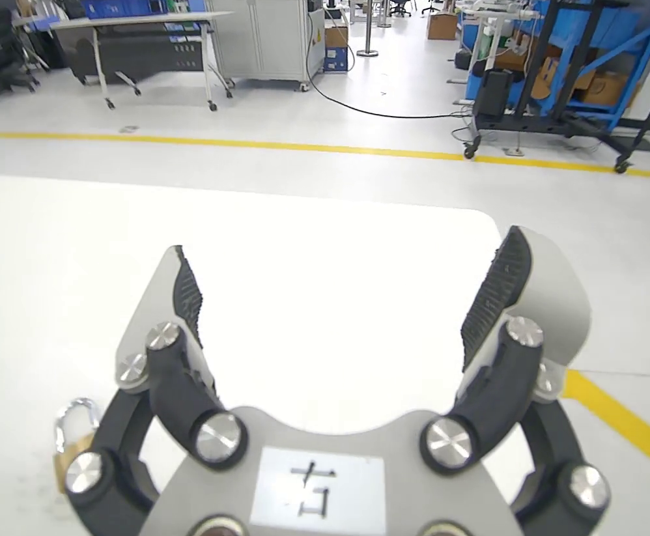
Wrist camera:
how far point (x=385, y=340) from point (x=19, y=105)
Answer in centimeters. 443.2cm
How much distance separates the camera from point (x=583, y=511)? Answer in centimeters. 6.0cm
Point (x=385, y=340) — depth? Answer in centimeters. 34.4cm
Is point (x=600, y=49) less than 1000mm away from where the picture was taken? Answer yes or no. no
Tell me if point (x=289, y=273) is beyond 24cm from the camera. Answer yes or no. yes
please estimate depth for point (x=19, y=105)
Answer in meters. 2.770m
